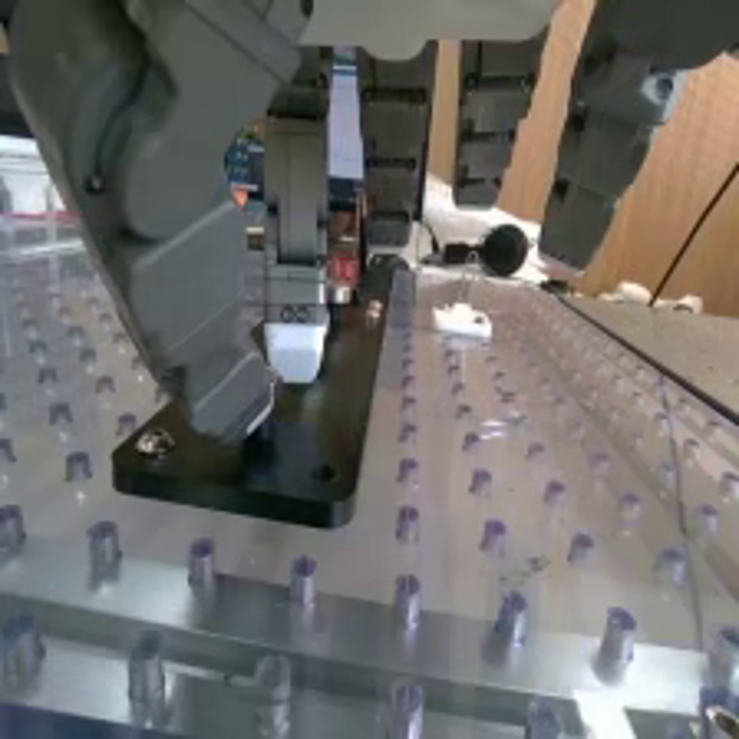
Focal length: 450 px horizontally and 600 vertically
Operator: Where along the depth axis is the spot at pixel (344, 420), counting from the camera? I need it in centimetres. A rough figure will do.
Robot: roughly 16 cm
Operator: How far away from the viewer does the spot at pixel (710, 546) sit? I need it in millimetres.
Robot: roughly 136 mm
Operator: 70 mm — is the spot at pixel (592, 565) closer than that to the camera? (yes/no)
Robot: no
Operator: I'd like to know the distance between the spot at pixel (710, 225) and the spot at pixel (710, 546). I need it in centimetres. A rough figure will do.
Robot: roughly 330 cm
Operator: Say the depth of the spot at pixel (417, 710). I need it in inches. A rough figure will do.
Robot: roughly 3 in
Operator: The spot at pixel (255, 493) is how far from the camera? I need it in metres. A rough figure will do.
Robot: roughly 0.12 m
